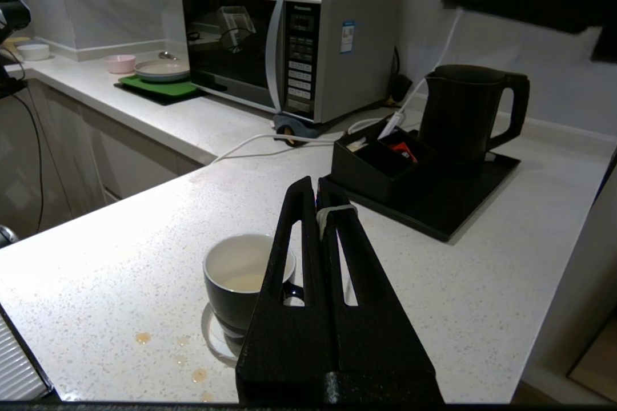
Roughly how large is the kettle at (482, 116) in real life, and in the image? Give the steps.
Real size ~ 17.8 cm
Opposite edges: (425, 109), (523, 122)
Apparent size = sqrt((523 - 425)**2 + (122 - 109)**2) = 99 px
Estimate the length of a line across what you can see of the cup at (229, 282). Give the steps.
Real size ~ 9.2 cm
Opposite edges: (218, 319), (244, 234)
Apparent size = sqrt((244 - 218)**2 + (319 - 234)**2) = 89 px
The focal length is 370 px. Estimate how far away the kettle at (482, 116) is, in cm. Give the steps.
Depth = focal length * real size / apparent size = 370 * 17.8 / 99 = 66.5 cm
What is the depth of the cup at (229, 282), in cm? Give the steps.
Depth = focal length * real size / apparent size = 370 * 9.2 / 89 = 38.2 cm
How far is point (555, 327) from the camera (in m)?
1.001
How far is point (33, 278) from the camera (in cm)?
47.7
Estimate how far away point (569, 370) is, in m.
1.025
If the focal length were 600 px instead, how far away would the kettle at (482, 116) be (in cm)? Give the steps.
Depth = focal length * real size / apparent size = 600 * 17.8 / 99 = 107.9 cm
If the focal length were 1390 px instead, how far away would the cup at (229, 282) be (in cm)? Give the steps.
Depth = focal length * real size / apparent size = 1390 * 9.2 / 89 = 143.7 cm
